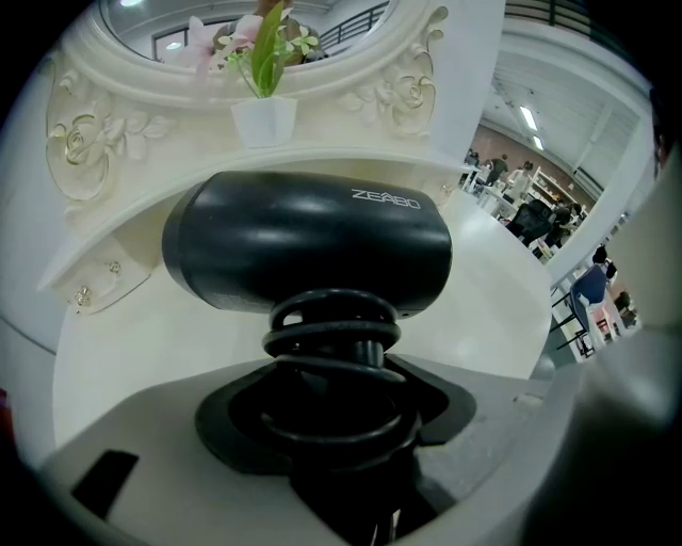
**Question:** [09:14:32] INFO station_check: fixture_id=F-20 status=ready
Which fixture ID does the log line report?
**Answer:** The log line reports fixture ID F-20.

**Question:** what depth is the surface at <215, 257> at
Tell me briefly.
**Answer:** Somewhere near 6.6 cm.

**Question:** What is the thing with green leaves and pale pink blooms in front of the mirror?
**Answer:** It is a small potted plant with flowers, which may be artificial.

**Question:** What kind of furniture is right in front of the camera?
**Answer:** It is a cream-coloured dressing table with carved floral decoration and a mirror.

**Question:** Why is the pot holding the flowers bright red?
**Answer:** The pot holding the flowers is actually white, not red.

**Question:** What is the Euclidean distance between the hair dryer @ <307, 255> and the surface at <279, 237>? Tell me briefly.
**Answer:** 1.5 cm or so.

